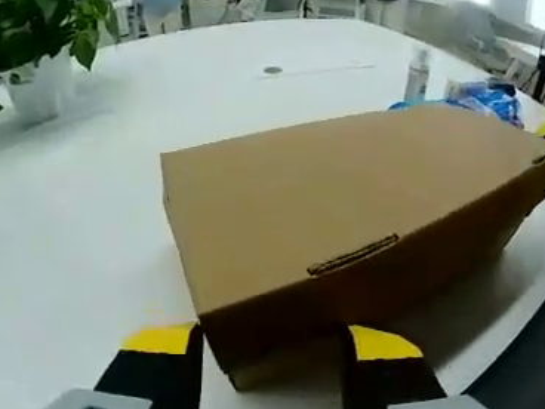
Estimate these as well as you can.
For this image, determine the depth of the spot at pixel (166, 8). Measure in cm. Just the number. 223.4
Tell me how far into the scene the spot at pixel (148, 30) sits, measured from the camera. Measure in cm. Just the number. 235.2
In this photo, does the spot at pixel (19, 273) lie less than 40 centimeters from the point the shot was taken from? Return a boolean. True
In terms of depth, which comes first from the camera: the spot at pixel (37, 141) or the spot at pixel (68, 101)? spot at pixel (37, 141)
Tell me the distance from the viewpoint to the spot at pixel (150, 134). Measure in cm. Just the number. 41.7
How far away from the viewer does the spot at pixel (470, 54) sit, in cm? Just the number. 223.8
